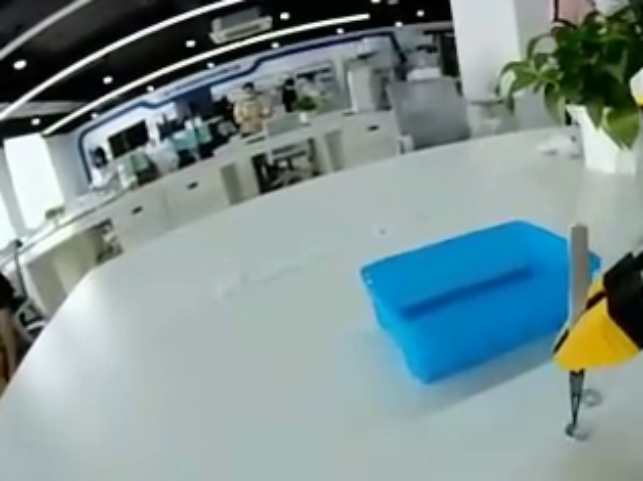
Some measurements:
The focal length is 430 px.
Looking at the small washer @ (x=580, y=430) and the potted plant @ (x=596, y=70), what sits nearer the lens is the small washer.
The point at (x=345, y=277) appears at a camera distance of 50.6 cm.
Along the camera's viewing axis, the point at (x=173, y=479) is 28.0 cm out.
